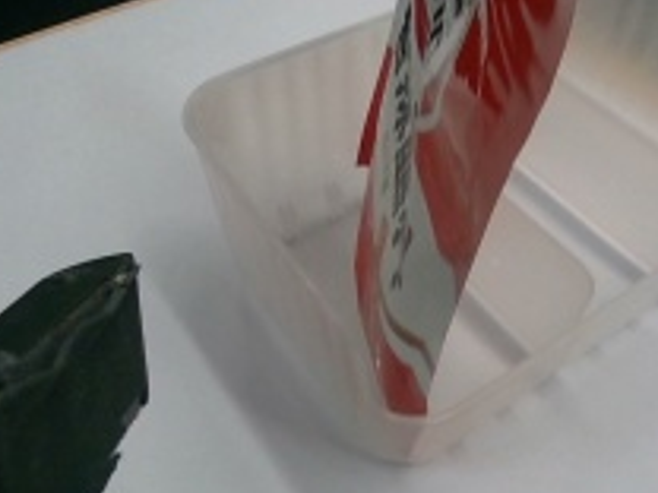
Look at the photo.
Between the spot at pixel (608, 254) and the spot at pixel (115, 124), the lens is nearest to the spot at pixel (608, 254).
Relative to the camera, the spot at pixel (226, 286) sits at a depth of 31.3 cm.
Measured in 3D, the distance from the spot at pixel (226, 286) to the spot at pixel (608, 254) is 17.8 cm.
